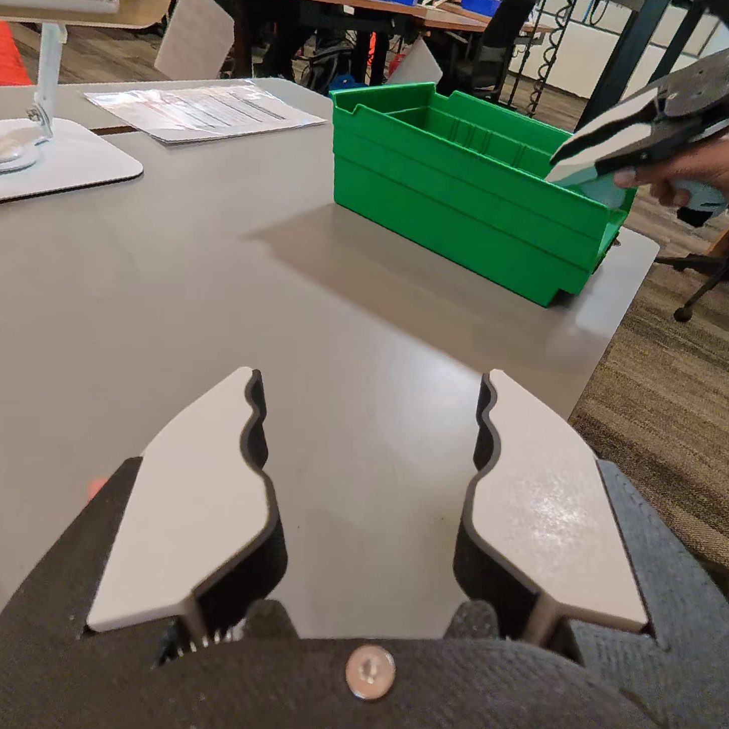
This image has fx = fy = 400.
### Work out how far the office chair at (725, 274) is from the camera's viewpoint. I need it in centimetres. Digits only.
198.7

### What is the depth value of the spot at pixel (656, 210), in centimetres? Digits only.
305.0

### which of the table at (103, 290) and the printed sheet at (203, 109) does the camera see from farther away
printed sheet

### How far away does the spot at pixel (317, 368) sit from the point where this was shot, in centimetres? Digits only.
28.4

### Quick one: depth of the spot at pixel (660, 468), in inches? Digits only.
48.2

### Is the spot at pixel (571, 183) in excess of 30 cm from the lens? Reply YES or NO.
YES

